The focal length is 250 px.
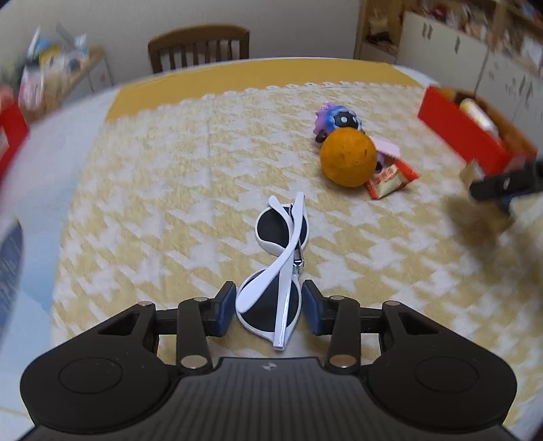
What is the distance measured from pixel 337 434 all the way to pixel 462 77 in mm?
2435

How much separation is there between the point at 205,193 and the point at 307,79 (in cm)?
31.8

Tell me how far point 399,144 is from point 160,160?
0.290 m

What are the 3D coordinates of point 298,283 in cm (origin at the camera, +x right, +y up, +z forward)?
(1.9, -3.7, 16.0)

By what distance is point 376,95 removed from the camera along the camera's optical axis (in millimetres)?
374

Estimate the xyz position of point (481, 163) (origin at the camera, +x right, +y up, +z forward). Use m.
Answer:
(0.284, 0.085, 0.243)

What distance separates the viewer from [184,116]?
31.2 cm

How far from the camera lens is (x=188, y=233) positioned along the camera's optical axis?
0.642ft

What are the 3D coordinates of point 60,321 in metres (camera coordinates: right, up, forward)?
(-0.168, -0.076, 0.141)

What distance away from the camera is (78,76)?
0.509 m

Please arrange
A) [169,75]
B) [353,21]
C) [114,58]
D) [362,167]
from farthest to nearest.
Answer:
[353,21]
[114,58]
[169,75]
[362,167]

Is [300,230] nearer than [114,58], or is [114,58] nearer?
[300,230]

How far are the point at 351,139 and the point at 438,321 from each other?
162 millimetres

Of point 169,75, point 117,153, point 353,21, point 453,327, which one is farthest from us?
point 353,21

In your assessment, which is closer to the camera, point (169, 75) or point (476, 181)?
point (476, 181)

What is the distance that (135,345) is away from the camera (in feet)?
0.199

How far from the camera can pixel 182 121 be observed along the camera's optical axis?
30.3 cm

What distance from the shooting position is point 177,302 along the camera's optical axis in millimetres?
161

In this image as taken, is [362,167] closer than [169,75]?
Yes

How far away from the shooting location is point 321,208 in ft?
0.700

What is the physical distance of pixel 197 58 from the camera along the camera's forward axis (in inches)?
35.54

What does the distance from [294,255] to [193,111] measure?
10.46 inches
